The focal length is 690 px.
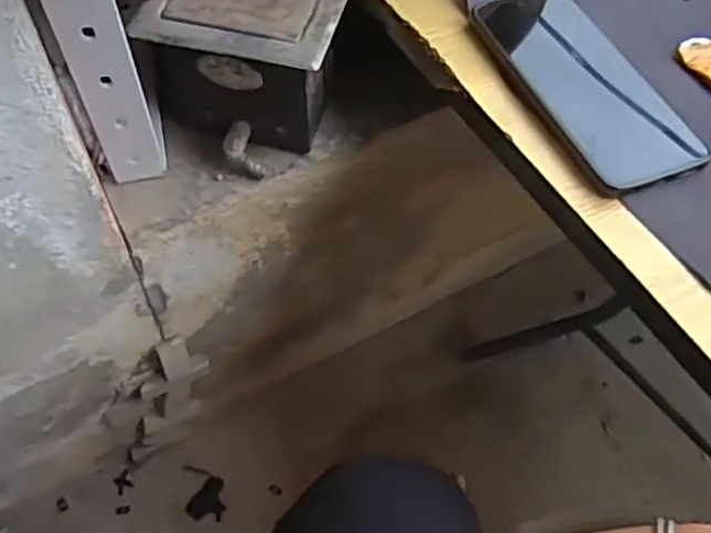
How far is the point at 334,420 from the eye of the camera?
0.835 metres

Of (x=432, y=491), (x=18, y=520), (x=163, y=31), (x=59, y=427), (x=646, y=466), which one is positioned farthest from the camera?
(x=646, y=466)

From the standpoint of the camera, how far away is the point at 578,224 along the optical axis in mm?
401

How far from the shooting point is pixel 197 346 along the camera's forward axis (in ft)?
2.155

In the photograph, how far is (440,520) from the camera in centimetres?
38.1

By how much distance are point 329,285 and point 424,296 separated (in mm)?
209

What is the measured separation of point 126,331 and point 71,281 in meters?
0.111

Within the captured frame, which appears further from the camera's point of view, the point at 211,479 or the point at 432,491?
the point at 211,479

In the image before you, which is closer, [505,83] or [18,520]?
[505,83]

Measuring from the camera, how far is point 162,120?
536 millimetres

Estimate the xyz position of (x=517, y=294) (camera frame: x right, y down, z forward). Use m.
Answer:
(0.222, 0.038, 0.975)

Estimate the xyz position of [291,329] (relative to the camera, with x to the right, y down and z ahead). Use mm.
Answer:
(-71, 69, 760)

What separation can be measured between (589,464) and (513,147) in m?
0.539

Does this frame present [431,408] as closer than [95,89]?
No

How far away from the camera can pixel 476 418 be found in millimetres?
850

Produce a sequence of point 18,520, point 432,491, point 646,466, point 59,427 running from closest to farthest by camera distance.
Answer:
point 432,491 → point 59,427 → point 18,520 → point 646,466

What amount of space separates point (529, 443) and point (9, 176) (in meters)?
0.666

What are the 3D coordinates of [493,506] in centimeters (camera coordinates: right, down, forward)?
(15.5, 27.1, 81.1)

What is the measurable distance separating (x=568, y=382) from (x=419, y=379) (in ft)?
0.612

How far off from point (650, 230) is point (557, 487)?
19.88 inches

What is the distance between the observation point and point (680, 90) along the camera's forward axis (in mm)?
455

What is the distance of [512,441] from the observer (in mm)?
842

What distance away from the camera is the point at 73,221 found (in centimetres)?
43.9
